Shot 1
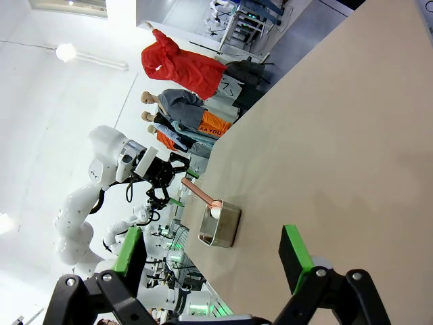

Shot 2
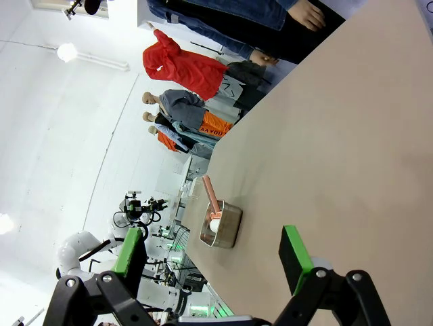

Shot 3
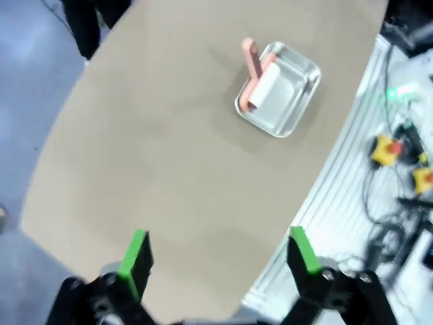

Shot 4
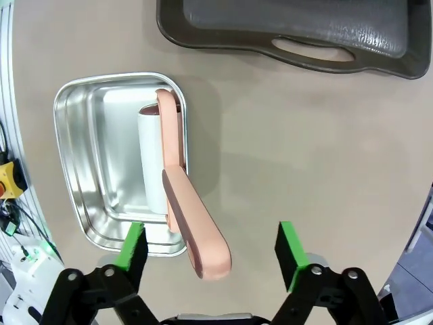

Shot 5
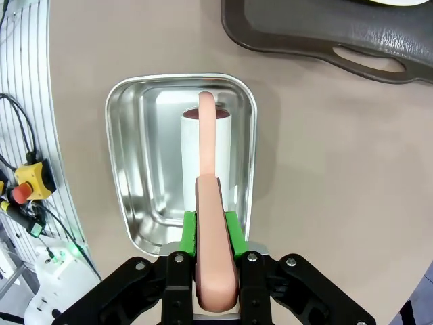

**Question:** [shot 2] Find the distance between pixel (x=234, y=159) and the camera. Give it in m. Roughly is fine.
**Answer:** Depth: 0.9 meters.

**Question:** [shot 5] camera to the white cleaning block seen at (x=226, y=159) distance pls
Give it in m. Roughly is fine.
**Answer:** I'd estimate 0.2 meters.

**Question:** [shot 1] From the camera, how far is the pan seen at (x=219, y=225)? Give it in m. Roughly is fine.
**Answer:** Maybe 0.6 meters.

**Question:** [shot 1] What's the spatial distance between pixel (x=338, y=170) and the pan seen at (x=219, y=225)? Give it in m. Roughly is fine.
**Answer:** The distance is about 0.3 meters.

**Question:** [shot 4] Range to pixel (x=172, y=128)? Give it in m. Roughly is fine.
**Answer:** About 0.2 meters.

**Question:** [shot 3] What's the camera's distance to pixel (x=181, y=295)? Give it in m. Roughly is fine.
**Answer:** 0.5 meters or so.

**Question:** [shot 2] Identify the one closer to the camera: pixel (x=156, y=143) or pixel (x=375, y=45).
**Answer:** Pixel (x=375, y=45) is in front.

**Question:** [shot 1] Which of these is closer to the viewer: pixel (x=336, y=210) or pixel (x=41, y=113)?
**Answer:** Looks like pixel (x=336, y=210).

